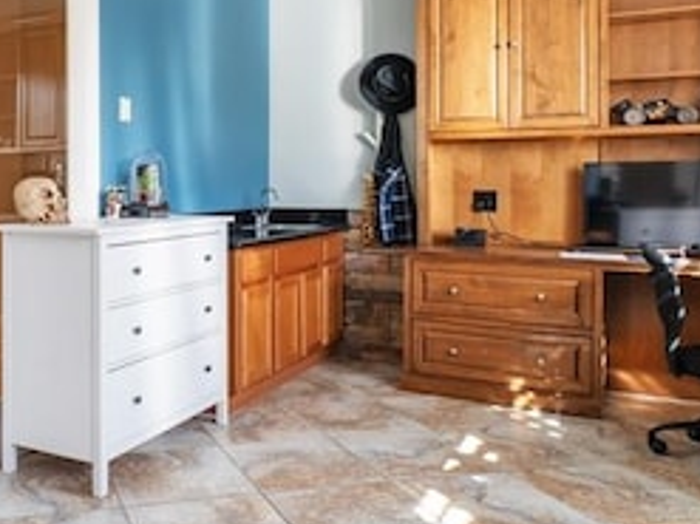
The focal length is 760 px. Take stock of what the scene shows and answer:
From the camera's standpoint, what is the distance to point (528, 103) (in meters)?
4.30

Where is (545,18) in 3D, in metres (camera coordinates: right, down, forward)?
(0.98, -1.30, 4.23)

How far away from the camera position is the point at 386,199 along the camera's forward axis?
4.80m

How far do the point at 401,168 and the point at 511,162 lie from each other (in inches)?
24.9

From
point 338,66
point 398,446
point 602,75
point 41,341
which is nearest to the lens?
point 41,341

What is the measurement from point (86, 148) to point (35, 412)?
46.1 inches

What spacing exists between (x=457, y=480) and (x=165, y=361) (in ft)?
3.86

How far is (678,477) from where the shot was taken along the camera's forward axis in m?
3.37

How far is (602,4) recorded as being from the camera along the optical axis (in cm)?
417

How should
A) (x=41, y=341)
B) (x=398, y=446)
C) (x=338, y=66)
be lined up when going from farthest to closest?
(x=338, y=66) > (x=398, y=446) > (x=41, y=341)

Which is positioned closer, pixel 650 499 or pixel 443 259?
pixel 650 499

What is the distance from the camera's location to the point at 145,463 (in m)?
3.02

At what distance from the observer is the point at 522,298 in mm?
4100

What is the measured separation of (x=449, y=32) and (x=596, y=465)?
2305mm

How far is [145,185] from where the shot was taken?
361cm

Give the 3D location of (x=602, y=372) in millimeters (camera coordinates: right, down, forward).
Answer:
(1124, 493, 4077)

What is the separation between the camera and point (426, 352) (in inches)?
168

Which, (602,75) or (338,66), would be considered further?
(338,66)

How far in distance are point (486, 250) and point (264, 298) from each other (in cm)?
118

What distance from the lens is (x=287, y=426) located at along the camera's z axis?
358cm

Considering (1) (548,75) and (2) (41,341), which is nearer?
(2) (41,341)

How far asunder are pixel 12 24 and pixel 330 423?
7.39ft

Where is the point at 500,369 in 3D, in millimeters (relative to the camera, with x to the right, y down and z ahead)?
(685, 510, 4153)
